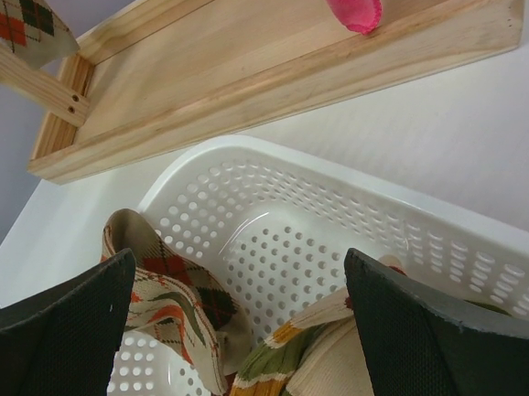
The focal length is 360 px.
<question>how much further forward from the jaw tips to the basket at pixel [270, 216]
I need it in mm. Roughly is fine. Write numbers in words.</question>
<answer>one hundred thirteen millimetres</answer>
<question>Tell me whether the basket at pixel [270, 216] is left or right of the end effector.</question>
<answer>right</answer>
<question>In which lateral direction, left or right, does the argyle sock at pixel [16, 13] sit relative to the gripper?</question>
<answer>left</answer>
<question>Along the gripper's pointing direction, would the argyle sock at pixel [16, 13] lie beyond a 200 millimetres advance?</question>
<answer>yes</answer>
